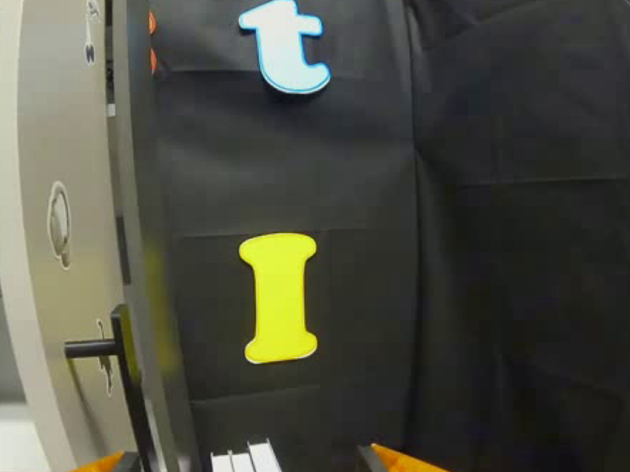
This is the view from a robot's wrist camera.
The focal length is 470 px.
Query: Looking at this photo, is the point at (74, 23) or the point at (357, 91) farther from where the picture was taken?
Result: the point at (357, 91)
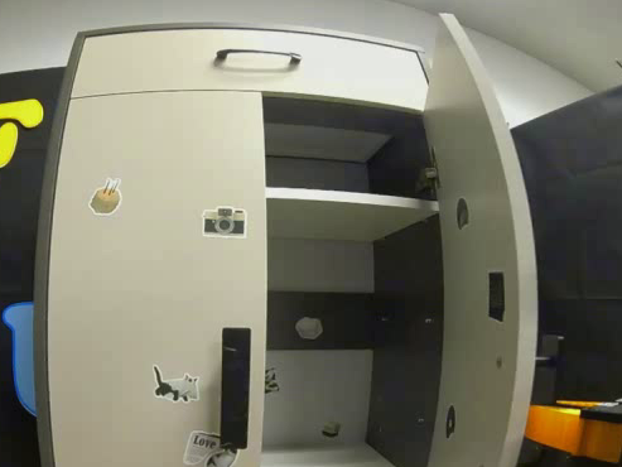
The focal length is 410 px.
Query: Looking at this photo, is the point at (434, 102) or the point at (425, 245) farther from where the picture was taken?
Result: the point at (425, 245)
